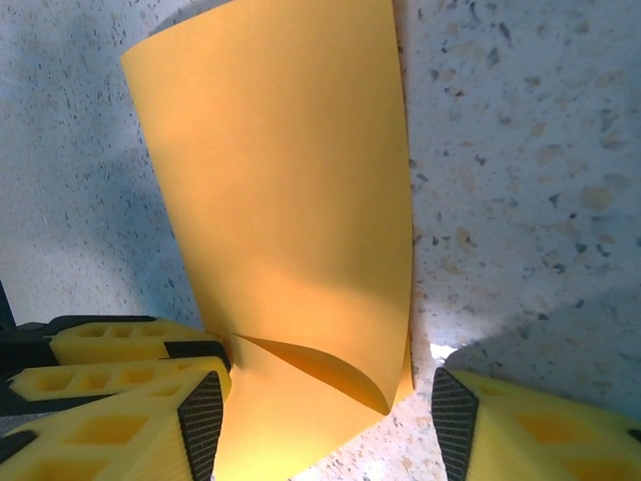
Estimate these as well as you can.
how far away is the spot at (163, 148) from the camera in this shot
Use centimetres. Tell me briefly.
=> About 14.0 cm from the camera.
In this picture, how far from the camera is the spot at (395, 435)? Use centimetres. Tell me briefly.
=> Approximately 10.9 cm.
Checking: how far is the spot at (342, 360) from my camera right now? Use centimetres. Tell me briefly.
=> Around 11.4 cm.
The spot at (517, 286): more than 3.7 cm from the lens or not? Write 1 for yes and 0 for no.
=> 1
